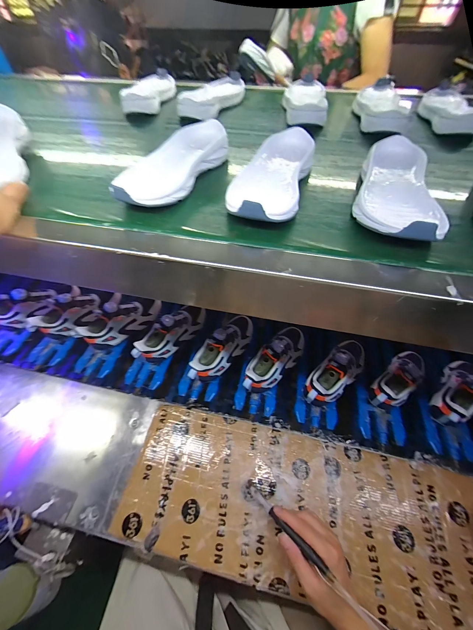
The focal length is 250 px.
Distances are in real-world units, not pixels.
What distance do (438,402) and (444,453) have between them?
92mm

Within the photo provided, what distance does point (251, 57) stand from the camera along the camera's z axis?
2.042 feet

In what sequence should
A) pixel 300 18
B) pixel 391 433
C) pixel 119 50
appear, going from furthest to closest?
1. pixel 119 50
2. pixel 300 18
3. pixel 391 433

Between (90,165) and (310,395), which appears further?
(310,395)

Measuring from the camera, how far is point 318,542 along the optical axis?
13.24 inches

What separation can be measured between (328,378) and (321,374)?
18 mm

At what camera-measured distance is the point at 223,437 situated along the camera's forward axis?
19.37 inches

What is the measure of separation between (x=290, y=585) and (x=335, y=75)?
1.15 meters

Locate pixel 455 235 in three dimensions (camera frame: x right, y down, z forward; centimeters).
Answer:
(24.5, -8.9, 28.3)

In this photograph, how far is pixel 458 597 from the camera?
0.33m

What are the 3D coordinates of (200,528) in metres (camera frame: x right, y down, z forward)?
(-0.059, 0.348, 0.411)

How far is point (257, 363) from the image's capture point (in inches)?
21.71

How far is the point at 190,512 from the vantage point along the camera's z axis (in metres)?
0.42

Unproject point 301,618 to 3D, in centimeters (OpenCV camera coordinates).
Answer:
(9.8, 45.9, 38.1)

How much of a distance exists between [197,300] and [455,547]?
691mm

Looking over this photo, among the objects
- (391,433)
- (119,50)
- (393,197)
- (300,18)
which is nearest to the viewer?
(393,197)

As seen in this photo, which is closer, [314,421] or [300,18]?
[314,421]

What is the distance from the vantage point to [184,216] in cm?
31.5

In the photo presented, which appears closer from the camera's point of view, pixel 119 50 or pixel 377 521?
pixel 377 521

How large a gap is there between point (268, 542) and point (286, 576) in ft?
0.14

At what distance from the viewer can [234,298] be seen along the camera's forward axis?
72.7 cm

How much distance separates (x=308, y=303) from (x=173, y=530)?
56.7 centimetres

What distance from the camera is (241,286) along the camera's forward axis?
0.71 meters
